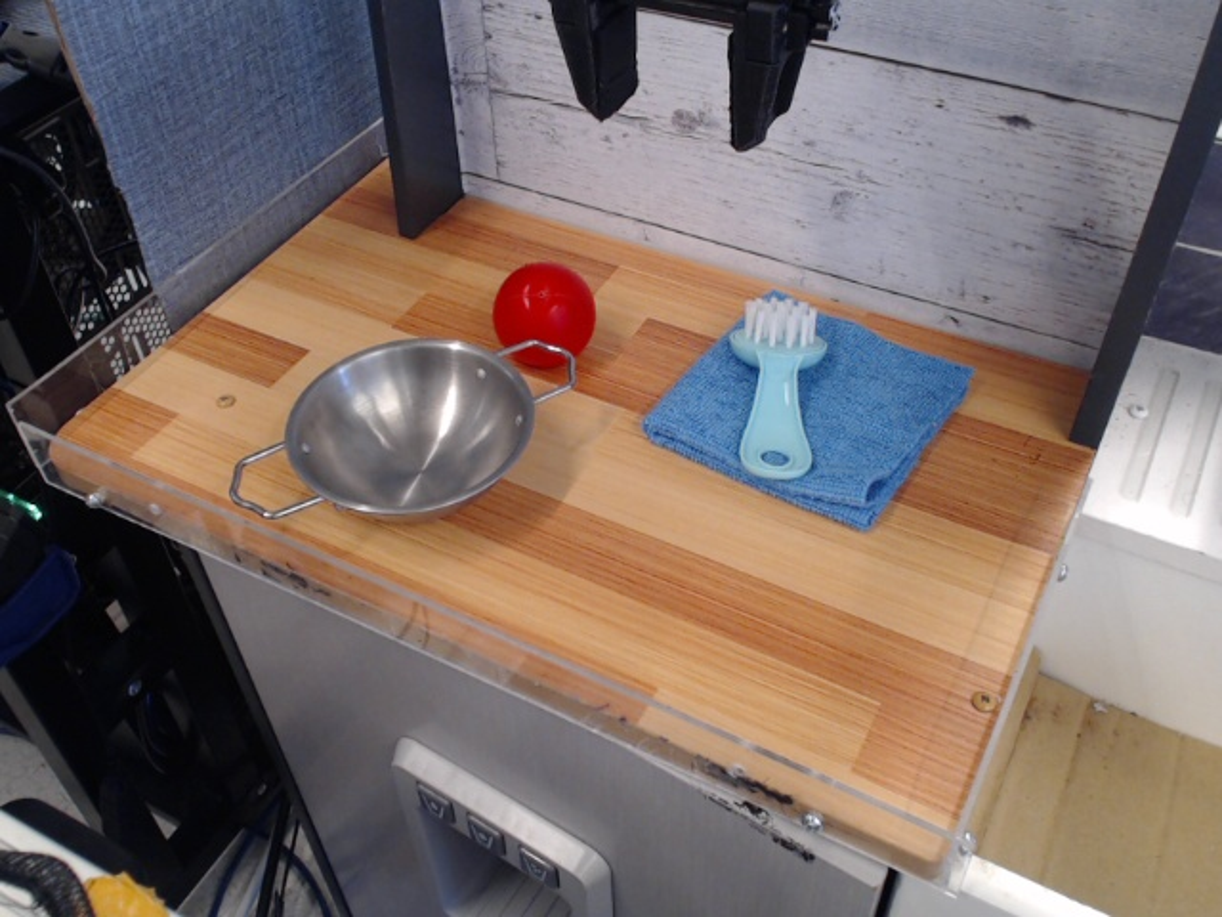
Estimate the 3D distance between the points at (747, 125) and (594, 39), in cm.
5.9
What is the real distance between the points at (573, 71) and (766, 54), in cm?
7.3
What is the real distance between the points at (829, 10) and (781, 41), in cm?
1.6
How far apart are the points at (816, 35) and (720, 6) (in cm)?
3.2
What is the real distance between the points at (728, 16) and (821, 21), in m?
0.030
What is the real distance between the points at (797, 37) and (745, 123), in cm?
3.2
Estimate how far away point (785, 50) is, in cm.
35.4
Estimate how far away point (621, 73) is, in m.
0.403
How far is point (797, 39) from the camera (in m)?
0.350
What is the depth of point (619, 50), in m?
0.397
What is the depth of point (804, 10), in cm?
34.2
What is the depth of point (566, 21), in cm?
37.6
